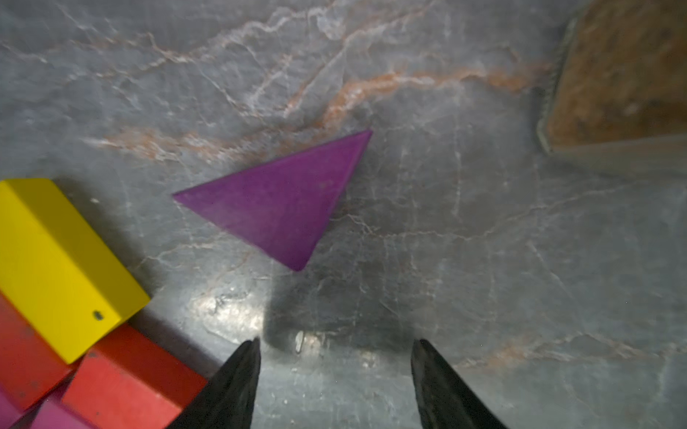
- Tell me the distance from the viewpoint to the yellow brick near x=54, y=267. Tell me briefly.
- Around 85 millimeters.
- Work out how far the point at x=522, y=95 is from the camera's viewpoint. Answer in a sentence.
- I'd say 89 millimeters.
- How far back from the lens is the point at x=242, y=384? Answer in a sentence.
- The camera is 77 millimeters from the point at x=242, y=384.
- Does the point at x=140, y=293 fall at a range of less than 50 millimeters from the camera?
- no
- In this picture, how far from the camera is the point at x=497, y=169? Tell me briefly.
- Somewhere near 93 millimeters.
- Say the depth of the point at x=97, y=156. Tell me briefly.
- About 93 millimeters from the camera.
- Based on this photo, what's the distance between the point at x=575, y=357 and the yellow brick near x=54, y=267? Tell me briefly.
- Around 202 millimeters.
